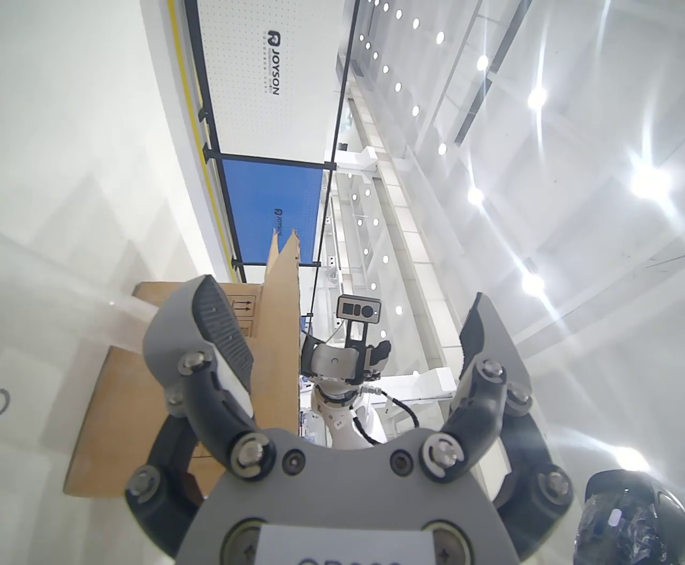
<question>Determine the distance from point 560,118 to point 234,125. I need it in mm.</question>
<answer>4121 millimetres</answer>
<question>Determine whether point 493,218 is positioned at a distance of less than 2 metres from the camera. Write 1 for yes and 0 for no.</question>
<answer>0</answer>
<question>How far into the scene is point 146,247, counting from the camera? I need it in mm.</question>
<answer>346 millimetres</answer>
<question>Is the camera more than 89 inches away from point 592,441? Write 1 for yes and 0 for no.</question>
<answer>1</answer>
